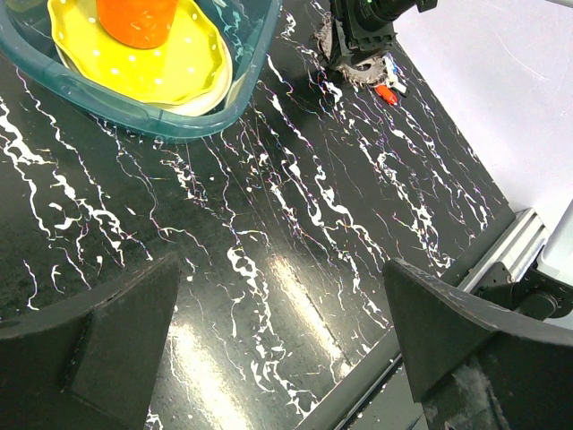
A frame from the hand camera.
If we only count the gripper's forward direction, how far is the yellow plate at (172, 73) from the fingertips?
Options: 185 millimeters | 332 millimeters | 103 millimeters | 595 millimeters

332 millimeters

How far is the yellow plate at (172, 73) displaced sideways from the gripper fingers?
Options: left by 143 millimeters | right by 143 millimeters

left by 143 millimeters

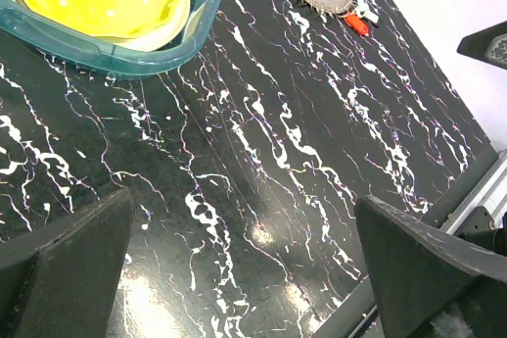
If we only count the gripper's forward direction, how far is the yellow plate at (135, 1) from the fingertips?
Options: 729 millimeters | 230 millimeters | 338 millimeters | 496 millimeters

338 millimeters

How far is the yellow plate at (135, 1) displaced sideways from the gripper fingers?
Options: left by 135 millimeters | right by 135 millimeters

left by 135 millimeters

